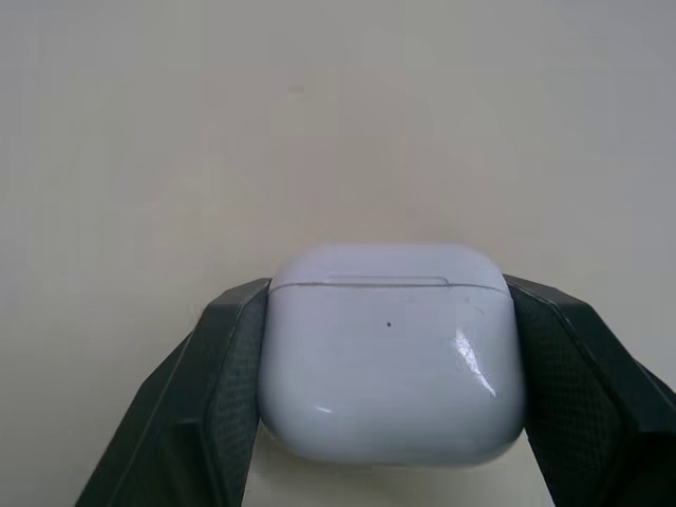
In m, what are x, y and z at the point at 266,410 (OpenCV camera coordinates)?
(-0.012, 0.029, 0.076)

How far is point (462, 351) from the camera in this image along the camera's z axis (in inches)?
2.92

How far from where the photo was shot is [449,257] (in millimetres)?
86

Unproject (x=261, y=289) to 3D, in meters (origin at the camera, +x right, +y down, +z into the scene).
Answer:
(-0.015, 0.008, 0.087)

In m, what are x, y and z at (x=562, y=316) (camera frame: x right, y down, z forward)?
(0.039, 0.011, 0.069)

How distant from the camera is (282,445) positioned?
0.250 ft

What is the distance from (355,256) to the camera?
0.09m

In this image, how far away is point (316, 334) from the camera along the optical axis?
0.08 meters

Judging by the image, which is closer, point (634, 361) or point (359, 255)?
point (634, 361)

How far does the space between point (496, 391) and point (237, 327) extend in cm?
4.6

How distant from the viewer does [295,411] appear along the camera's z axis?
7.3 cm

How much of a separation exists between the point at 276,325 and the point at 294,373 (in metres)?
0.01

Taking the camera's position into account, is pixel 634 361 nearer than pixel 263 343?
Yes

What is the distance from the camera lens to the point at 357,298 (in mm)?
81

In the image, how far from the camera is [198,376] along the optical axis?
0.201 ft

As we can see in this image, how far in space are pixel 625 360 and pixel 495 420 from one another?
22 mm

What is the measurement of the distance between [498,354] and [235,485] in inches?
1.97

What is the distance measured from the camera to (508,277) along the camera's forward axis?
93 mm

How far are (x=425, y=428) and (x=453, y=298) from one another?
0.02 metres

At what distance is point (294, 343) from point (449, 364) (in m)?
0.03
